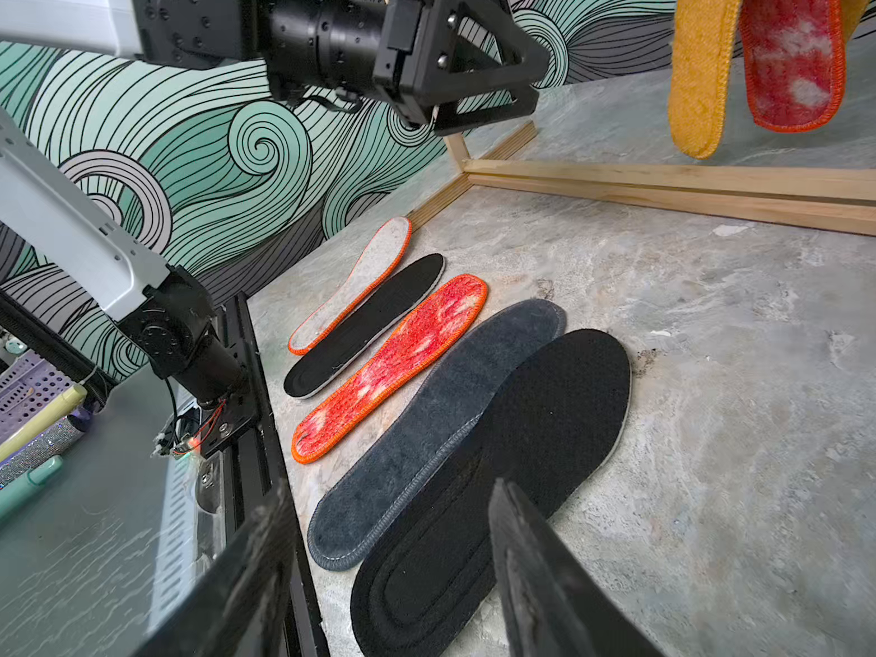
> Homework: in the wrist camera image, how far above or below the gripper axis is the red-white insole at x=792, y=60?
Up: 12.3 cm.
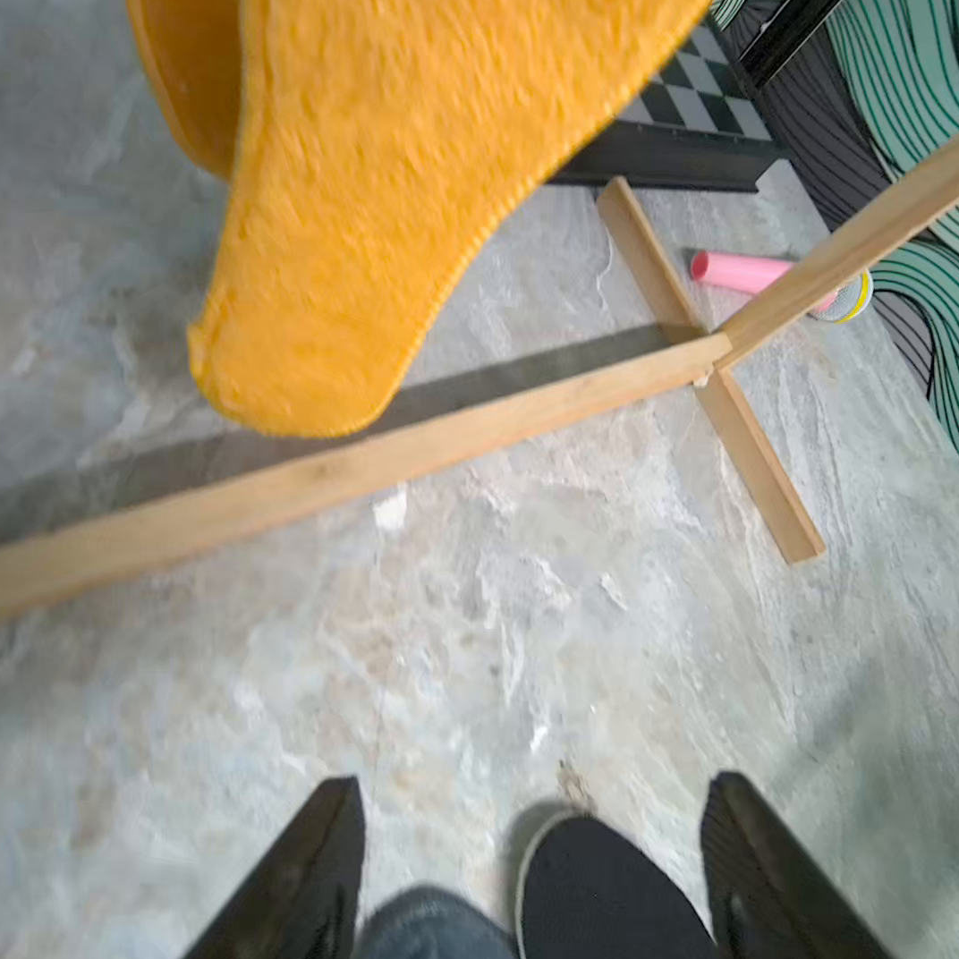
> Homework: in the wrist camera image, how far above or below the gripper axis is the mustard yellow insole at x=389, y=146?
Up: 8.6 cm.
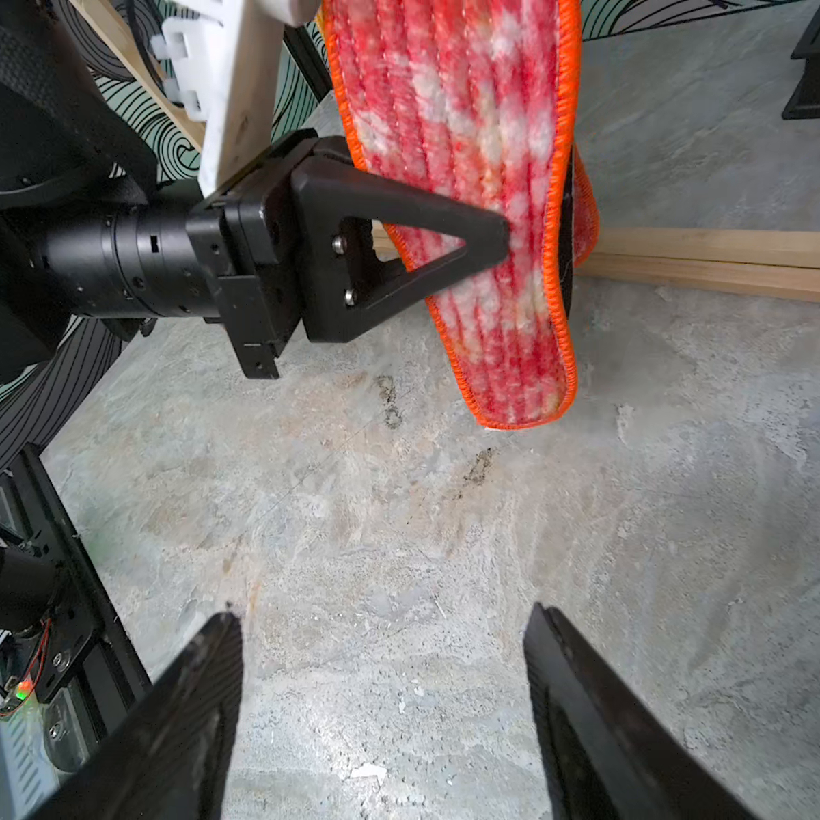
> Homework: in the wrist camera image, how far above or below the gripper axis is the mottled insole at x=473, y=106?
Up: 10.2 cm.
